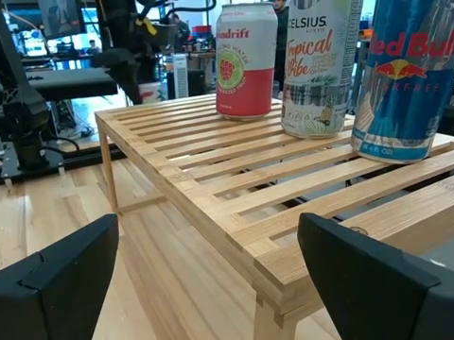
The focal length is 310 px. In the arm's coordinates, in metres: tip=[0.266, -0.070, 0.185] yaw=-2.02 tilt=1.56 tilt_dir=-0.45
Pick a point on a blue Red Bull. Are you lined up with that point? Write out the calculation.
Blue Red Bull: pixel (410, 76)
Going straight down, the gripper lands at: (214, 295)
Offset right in the image ≈ 0.138 m
Offset up in the image ≈ 0.110 m
Image right, in the arm's axes = (cos(yaw), sin(yaw)) = (cos(-2.02), sin(-2.02)) = (-0.434, -0.901)
Image up, in the arm's axes = (-sin(yaw), cos(yaw)) = (0.901, -0.434)
Move = offset right * image right + offset up * image up = 0.138 * (-0.434, -0.901) + 0.110 * (0.901, -0.434) = (0.039, -0.172) m
Goal = tip + move = (0.266, -0.070) + (0.039, -0.172) = (0.305, -0.242) m
Distance to move = sqrt(0.039^2 + (-0.172)^2) = 0.176 m
Lined up (within 0.02 m)? 0.176 >= 0.02, so no
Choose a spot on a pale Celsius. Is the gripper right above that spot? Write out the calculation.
Pale Celsius: pixel (318, 65)
Going straight down, the gripper lands at: (214, 295)
Offset right in the image ≈ 0.103 m
Offset up in the image ≈ 0.172 m
Image right, in the arm's axes = (cos(yaw), sin(yaw)) = (cos(-2.02), sin(-2.02)) = (-0.434, -0.901)
Image up, in the arm's axes = (-sin(yaw), cos(yaw)) = (0.901, -0.434)
Move = offset right * image right + offset up * image up = 0.103 * (-0.434, -0.901) + 0.172 * (0.901, -0.434) = (0.110, -0.167) m
Goal = tip + move = (0.266, -0.070) + (0.110, -0.167) = (0.376, -0.237) m
Distance to move = sqrt(0.110^2 + (-0.167)^2) = 0.200 m
Lined up (within 0.02 m)? 0.200 >= 0.02, so no
